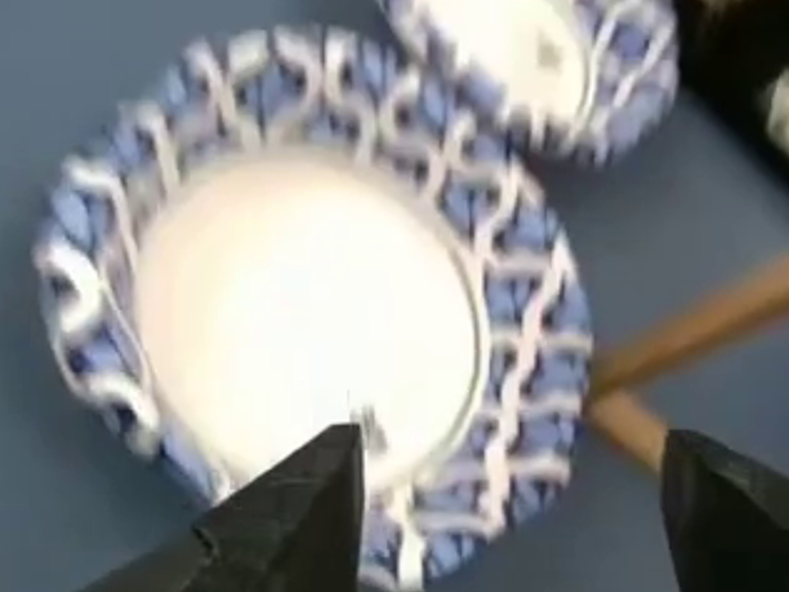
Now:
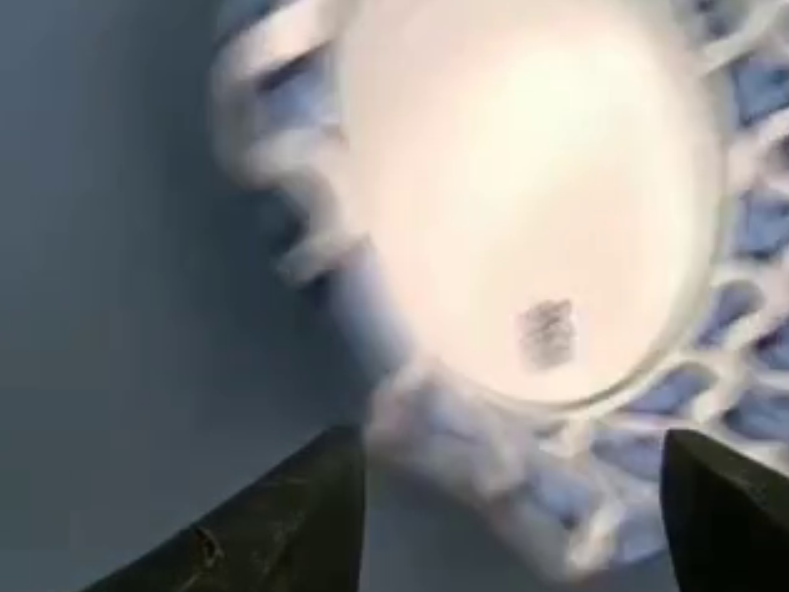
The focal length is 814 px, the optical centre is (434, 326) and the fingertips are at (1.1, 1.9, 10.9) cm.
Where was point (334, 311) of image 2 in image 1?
[168, 475]
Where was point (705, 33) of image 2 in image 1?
[416, 182]
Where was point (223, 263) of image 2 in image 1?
[77, 462]
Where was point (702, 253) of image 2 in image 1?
[480, 329]
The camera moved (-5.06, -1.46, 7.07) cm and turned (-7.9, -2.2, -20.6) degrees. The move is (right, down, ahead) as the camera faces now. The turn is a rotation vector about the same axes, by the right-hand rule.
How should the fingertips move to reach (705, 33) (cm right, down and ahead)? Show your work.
Same point in image 1: (416, 182)
Lens distortion: small
Corrected for the turn = (416, 182) rotated by (7.9, 2.2, 20.6) degrees = (521, 73)
Parallax in x = 521 − 705 = -184 px
Pixels from centre = 521 − 434 = 87 px
Depth = (focal length × move right − pixels from centre × move ahead) / parallax = (814 × (-5.06) − 87 × 7.07) / (-184) = (-4118.84 − 615.09) / (-184) = -4733.93 / (-184) = 25.7 cm
Right of the camera = (x − centre x) × depth / focal length = (705 − 434) × 25.7 / 814 = 8.6 cm
Down from the camera = (y − centre y) × depth / focal length = (33 − 326) × 25.7 / 814 = -9.3 cm
Offset = (right, down, depth) − fingertips = (8.6, -9.3, 25.7) − (1.1, 1.9, 10.9) = (7.5, -11.2, 14.8) cm
Between the fingers? no
